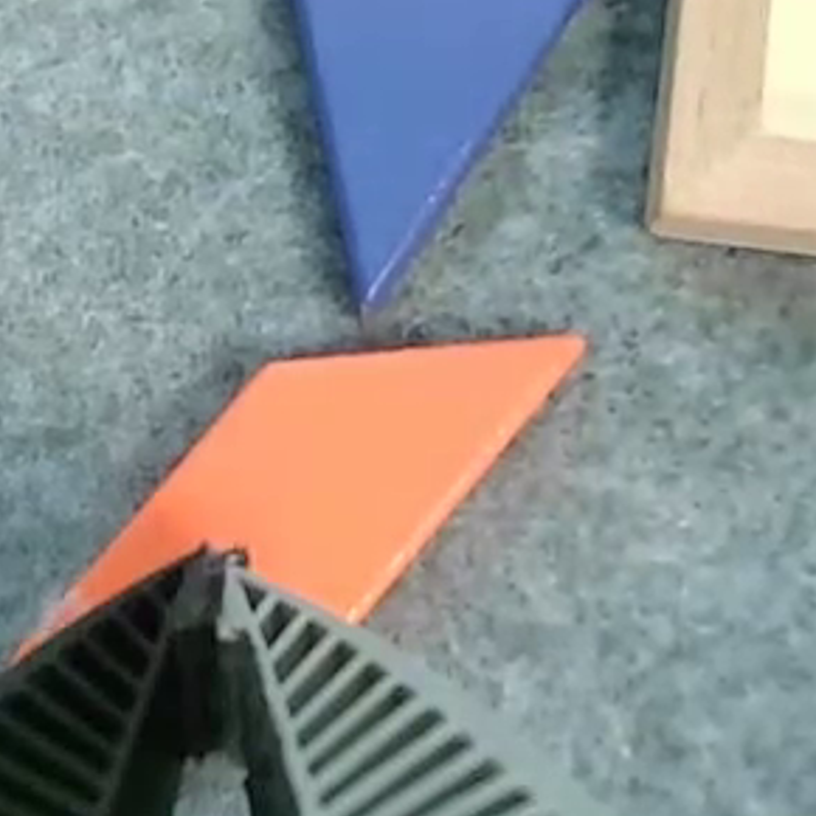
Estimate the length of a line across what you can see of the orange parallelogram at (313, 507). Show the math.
Real size ≈ 2.5 cm
Edge pixels: (214, 422), (395, 578)
Size in the image = √((395 − 214)² + (578 − 422)²) = 239 px
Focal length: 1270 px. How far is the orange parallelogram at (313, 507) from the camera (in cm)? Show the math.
Depth = focal length × real size ÷ size in the image = 1270 × 2.5 ÷ 239 = 13.3 cm
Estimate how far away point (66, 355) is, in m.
0.146
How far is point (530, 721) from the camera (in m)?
0.135
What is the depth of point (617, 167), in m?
0.143
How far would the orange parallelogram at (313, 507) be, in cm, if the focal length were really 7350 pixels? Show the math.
Depth = focal length × real size ÷ size in the image = 7350 × 2.5 ÷ 239 = 76.9 cm
